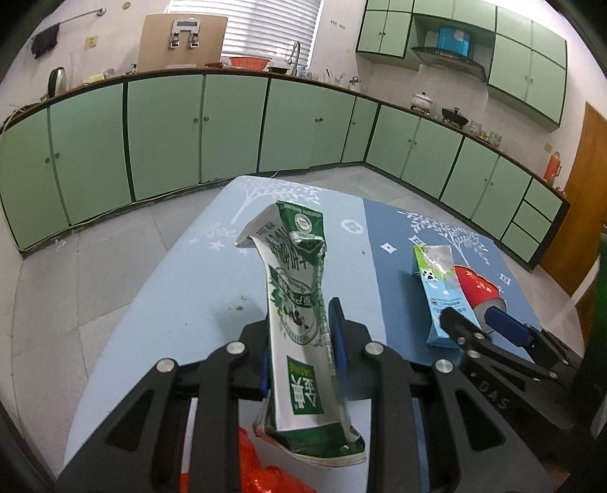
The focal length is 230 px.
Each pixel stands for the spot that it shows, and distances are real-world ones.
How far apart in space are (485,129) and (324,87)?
1.593m

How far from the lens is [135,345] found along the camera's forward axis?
0.135 m

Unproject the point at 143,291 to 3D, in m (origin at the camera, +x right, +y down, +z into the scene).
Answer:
(-0.152, 0.040, 0.176)

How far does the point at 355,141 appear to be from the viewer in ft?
7.143

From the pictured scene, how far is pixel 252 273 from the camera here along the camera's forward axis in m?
0.222

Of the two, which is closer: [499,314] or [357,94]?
[499,314]

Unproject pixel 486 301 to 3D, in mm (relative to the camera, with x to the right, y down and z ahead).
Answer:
(183, 53, 180)

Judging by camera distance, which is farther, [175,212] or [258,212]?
[175,212]

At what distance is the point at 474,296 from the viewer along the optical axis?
0.192 meters

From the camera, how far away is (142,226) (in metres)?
1.024

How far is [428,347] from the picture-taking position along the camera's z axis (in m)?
0.181

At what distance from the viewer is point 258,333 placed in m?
0.086

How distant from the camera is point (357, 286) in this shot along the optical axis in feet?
0.758

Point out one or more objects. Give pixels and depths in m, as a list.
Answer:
- blue carton [442, 288]: 0.206 m

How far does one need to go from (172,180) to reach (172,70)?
667mm

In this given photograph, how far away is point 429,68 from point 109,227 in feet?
11.150

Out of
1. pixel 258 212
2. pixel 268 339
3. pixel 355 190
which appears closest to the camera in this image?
pixel 268 339

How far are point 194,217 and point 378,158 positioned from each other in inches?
79.15
